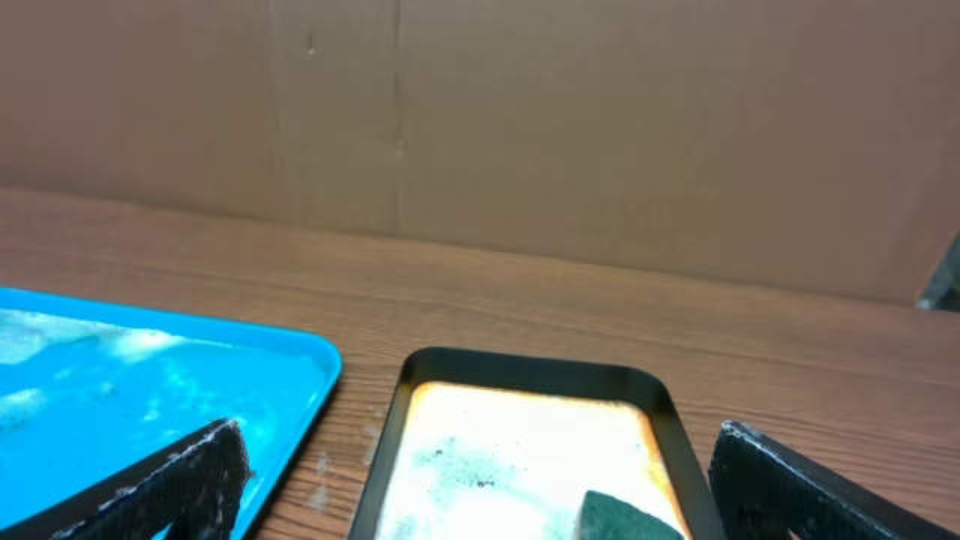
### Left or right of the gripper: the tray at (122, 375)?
left

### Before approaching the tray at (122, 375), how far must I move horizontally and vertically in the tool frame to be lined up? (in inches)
left: 10.4 inches, down: 5.9 inches

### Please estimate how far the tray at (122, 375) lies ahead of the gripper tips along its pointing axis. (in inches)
8.7 inches

